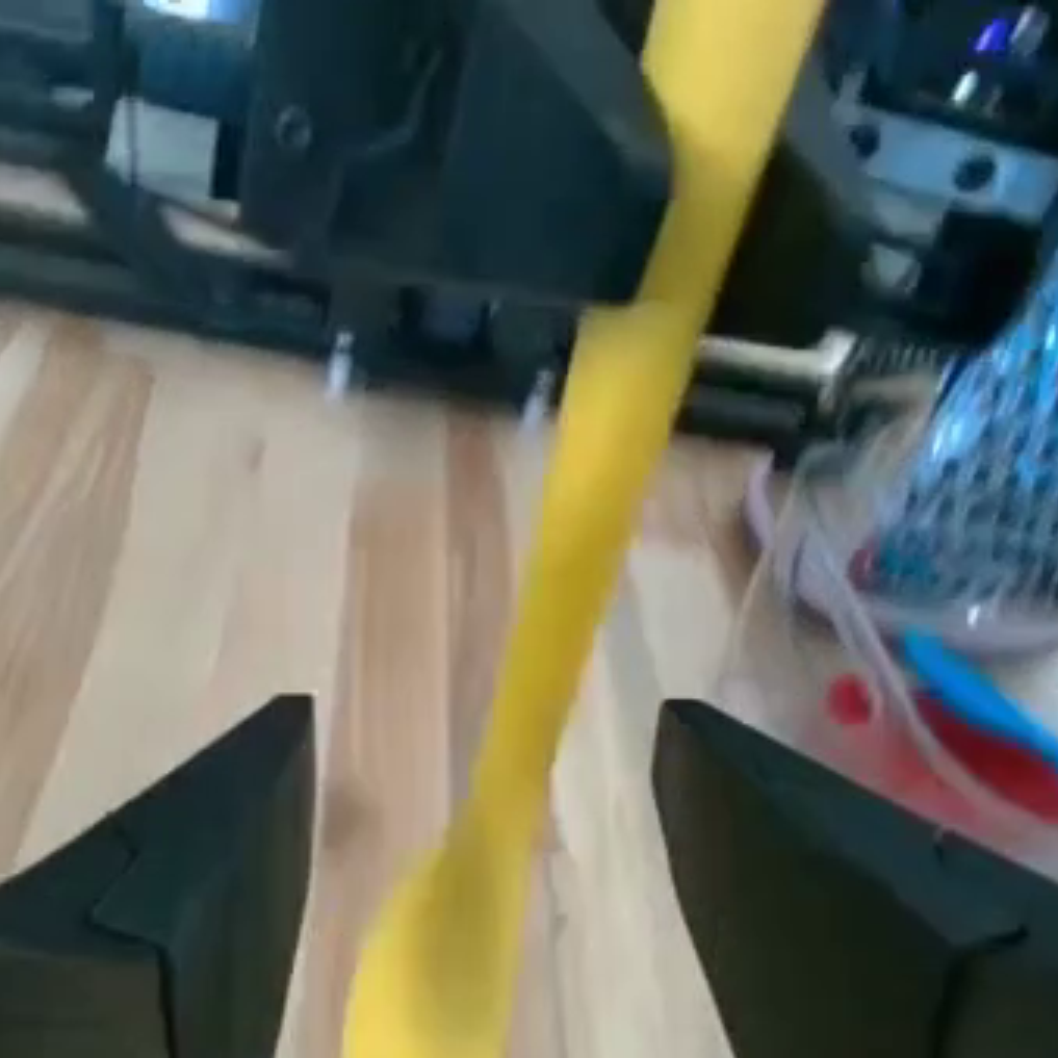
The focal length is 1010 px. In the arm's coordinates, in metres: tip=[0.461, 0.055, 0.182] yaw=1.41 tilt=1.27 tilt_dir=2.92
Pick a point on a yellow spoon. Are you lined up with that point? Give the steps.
Yellow spoon: at (722, 51)
Going straight down, the gripper lands: below the picture
Offset right in the picture ~ 0.003 m
Offset up in the picture ~ 0.015 m
Picture right, in the arm's axes = (cos(yaw), sin(yaw)) = (cos(1.41), sin(1.41)) = (0.160, 0.987)
Picture up, in the arm's axes = (-sin(yaw), cos(yaw)) = (-0.987, 0.160)
Move = offset right * picture right + offset up * picture up = 0.003 * (0.160, 0.987) + 0.015 * (-0.987, 0.160) = (-0.014, 0.005) m
Target = tip + move = (0.461, 0.055) + (-0.014, 0.005) = (0.447, 0.060) m
Length of the move = sqrt((-0.014)**2 + 0.005**2) = 0.015 m
Lined up (within 0.02 m)? 0.015 < 0.02, so yes
